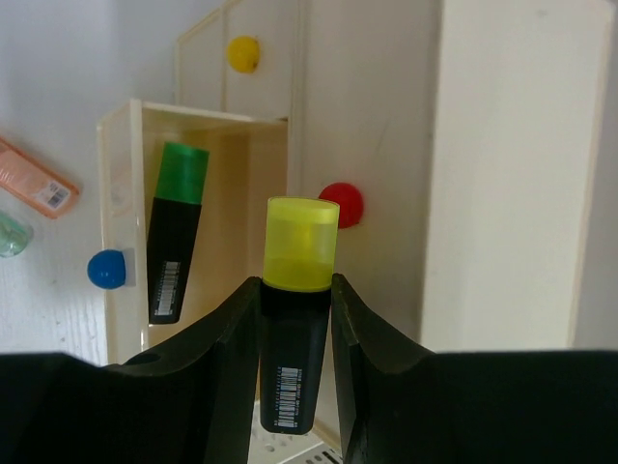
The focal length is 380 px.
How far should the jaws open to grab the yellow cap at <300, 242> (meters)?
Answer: 0.025 meters.
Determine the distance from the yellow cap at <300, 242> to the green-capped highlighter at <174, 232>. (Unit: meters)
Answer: 0.102 meters.
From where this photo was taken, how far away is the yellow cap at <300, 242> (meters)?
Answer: 0.130 meters.
